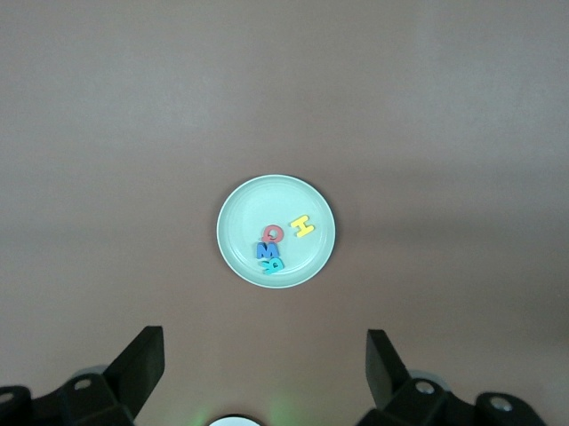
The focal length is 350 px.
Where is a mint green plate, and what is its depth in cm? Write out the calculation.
Pixel: (268, 200)
Edges: (217, 231), (334, 231)
Apparent span = 334 − 217 = 117 px
Actual span ≈ 19.8 cm
Depth = focal length × actual span / apparent span = 350 × 19.8 / 117 = 59.2 cm
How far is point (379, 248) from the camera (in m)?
0.616
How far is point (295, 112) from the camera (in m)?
0.560
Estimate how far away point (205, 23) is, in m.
0.528
